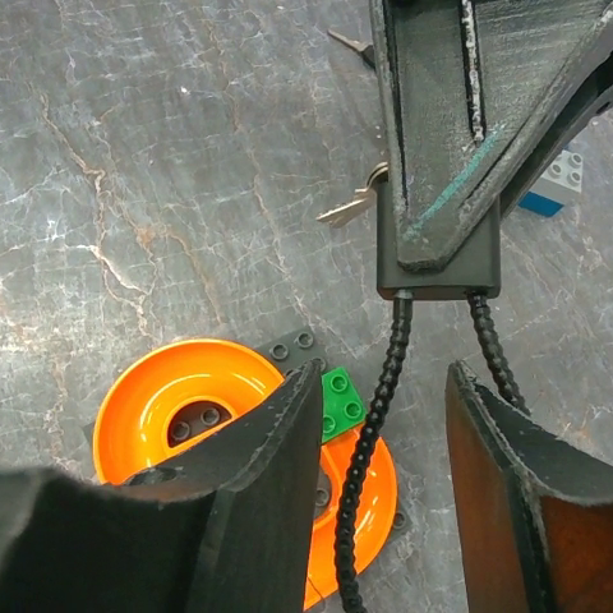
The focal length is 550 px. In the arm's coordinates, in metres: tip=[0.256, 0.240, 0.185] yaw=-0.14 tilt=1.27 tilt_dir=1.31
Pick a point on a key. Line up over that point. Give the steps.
Key: pixel (342, 38)
Where the gripper would land: (274, 443)
Offset right in the image ~ 0.028 m
Offset up in the image ~ 0.295 m
Image right, in the arm's axes = (cos(yaw), sin(yaw)) = (cos(-0.14), sin(-0.14)) = (0.990, -0.140)
Image up, in the arm's axes = (-sin(yaw), cos(yaw)) = (0.140, 0.990)
Move = offset right * image right + offset up * image up = 0.028 * (0.990, -0.140) + 0.295 * (0.140, 0.990) = (0.069, 0.288) m
Goal = tip + move = (0.256, 0.240) + (0.069, 0.288) = (0.325, 0.528) m
Distance to move = sqrt(0.069**2 + 0.288**2) = 0.296 m
Lined up before moving (within 0.02 m)? 0.296 >= 0.02, so no
